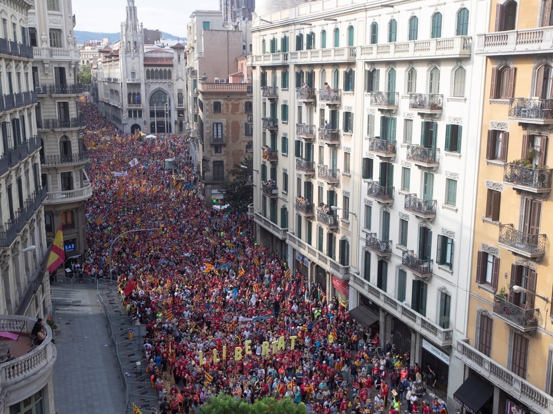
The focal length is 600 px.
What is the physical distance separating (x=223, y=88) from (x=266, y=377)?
49062mm

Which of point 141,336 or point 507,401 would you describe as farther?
point 141,336

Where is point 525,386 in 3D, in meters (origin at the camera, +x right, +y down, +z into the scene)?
(11.61, 8.39, 27.98)

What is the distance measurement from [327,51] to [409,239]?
1624 cm

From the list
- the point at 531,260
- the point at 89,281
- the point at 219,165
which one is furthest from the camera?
the point at 219,165

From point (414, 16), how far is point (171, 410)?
26.6 meters

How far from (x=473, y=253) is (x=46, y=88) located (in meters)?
38.6

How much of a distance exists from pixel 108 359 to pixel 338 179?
2073 cm

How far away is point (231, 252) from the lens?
5634 centimetres

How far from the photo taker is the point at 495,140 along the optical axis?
98.8 feet

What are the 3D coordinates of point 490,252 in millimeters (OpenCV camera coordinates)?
(10977, 2346, 30733)

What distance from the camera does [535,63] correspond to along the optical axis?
27.4 m

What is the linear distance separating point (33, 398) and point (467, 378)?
22557mm

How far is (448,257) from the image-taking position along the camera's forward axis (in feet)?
112

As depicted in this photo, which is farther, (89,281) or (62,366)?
(89,281)

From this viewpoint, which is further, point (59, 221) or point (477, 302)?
point (59, 221)

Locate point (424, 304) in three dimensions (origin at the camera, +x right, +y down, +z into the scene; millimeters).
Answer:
(9021, 5926, 36467)

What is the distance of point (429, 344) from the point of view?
35.5m

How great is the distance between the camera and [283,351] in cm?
3707

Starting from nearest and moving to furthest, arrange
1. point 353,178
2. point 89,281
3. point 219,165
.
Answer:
point 353,178
point 89,281
point 219,165

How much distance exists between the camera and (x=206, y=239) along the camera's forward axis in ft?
194

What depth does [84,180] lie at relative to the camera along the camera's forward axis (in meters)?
58.1

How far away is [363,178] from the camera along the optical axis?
42.0m
